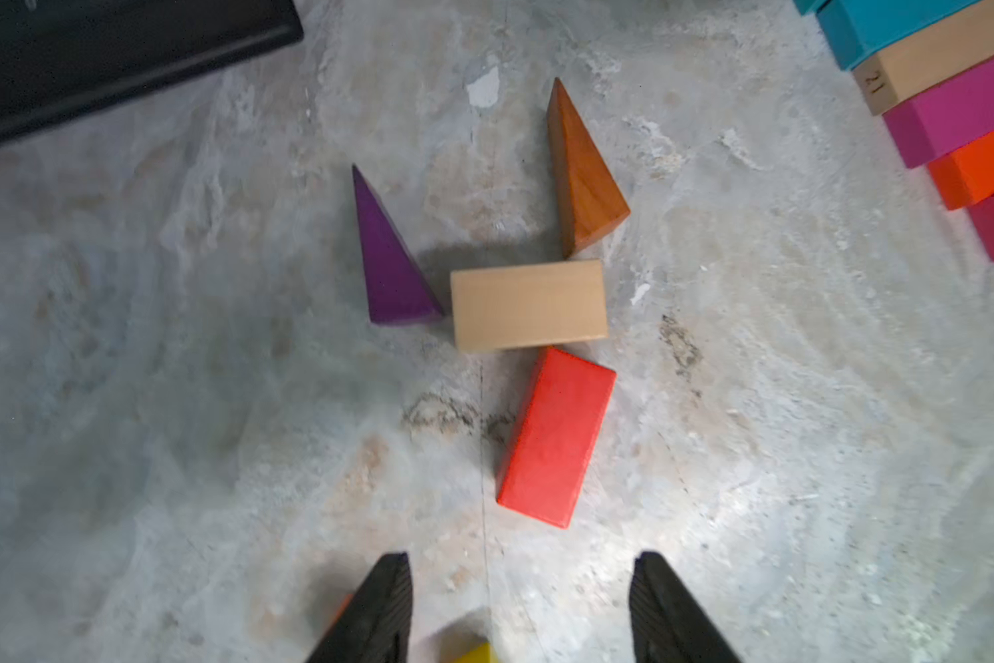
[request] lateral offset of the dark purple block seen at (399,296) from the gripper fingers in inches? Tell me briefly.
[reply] Best guess: 1.7 inches left.
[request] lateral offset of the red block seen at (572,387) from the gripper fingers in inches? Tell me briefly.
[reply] Best guess: 0.8 inches right.
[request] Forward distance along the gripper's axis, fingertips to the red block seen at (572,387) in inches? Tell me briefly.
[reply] Around 3.2 inches to go.
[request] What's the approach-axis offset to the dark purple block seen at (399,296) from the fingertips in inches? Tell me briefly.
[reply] Estimated 3.6 inches.
